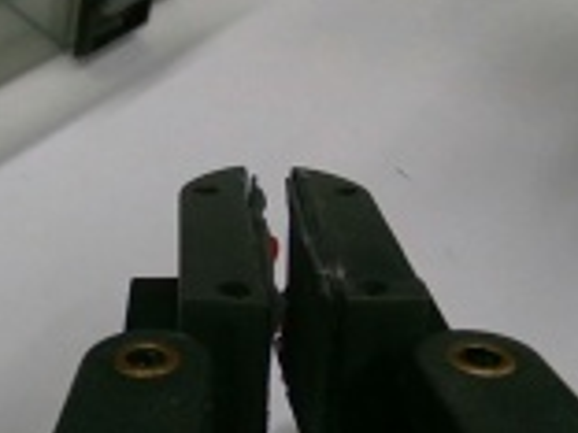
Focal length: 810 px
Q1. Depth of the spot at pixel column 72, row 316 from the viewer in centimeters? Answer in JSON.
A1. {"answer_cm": 17.9}

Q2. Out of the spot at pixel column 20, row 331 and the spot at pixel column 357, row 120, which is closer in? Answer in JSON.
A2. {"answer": "spot at pixel column 20, row 331"}

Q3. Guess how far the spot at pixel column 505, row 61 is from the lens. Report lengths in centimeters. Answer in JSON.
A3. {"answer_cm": 29.0}

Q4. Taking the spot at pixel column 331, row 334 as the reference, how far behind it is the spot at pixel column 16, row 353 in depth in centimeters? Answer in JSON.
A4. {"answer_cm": 8.9}

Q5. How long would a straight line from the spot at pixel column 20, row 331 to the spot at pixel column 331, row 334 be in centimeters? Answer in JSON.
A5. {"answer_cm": 11.3}

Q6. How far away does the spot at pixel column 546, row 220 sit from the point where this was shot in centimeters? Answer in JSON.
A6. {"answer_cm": 24.5}

